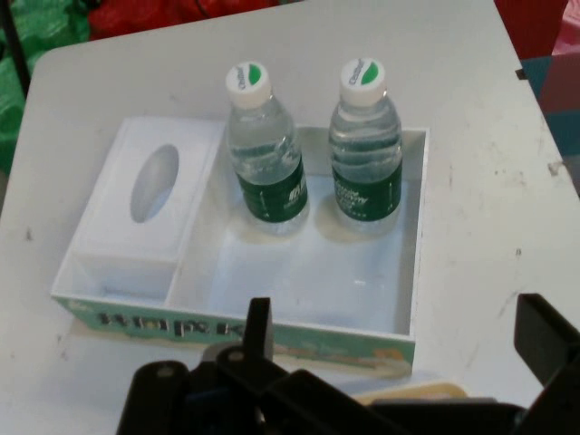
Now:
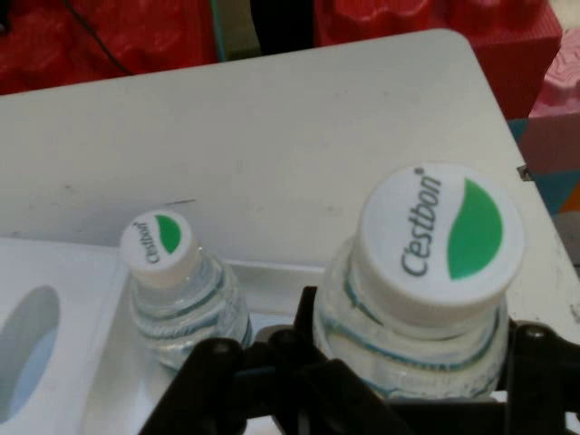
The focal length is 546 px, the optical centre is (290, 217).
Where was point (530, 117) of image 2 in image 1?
[553, 54]
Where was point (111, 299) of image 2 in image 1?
[211, 150]
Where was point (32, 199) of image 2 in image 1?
[148, 106]
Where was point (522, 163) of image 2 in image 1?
[519, 68]
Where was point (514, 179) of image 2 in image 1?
[512, 78]
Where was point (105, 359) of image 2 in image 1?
[209, 186]
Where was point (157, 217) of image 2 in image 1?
[246, 64]
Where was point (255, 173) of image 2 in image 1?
[310, 82]
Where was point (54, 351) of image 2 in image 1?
[177, 180]
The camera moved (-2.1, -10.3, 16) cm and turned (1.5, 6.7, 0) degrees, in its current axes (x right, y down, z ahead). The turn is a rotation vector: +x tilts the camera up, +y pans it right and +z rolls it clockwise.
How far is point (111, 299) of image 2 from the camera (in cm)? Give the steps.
In image 1: (211, 150)
Lens distortion: small
Corrected for the turn = (211, 150) rotated by (-1.5, -6.7, 0) degrees = (145, 163)
Shift in y = 163 - 299 = -136 px
Pixels from centre = 163 - 217 = -54 px
Depth = (focal length * move down - pixels from centre * move ahead) / shift = (546 * (-10.3) - (-54) * 16) / (-136) = (-5623.8 - (-864)) / (-136) = -4759.8 / (-136) = 35.0 cm
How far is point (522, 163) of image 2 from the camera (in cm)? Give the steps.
In image 1: (519, 68)
Lens distortion: small
Corrected for the turn = (519, 68) rotated by (-1.5, -6.7, 0) degrees = (446, 89)
Shift in x = 446 - 522 = -76 px
Pixels from centre = 446 - 290 = 156 px
Depth = (focal length * move right - pixels from centre * move ahead) / shift = (546 * (-2.1) - 156 * 16) / (-76) = (-1146.6 - 2496) / (-76) = -3642.6 / (-76) = 47.9 cm
